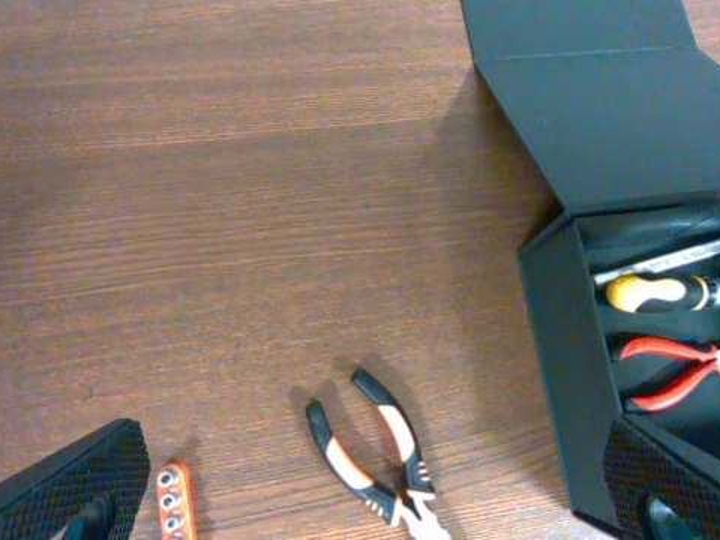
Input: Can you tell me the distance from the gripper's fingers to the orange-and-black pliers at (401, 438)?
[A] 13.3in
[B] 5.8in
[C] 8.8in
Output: C
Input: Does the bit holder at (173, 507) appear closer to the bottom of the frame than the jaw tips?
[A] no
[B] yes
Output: B
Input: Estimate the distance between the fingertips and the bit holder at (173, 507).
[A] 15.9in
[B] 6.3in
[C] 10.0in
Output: C
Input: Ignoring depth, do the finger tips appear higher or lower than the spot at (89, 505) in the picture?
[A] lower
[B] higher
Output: B
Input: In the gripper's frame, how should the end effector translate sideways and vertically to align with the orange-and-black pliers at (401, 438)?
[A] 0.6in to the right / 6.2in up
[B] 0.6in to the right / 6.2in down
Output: B
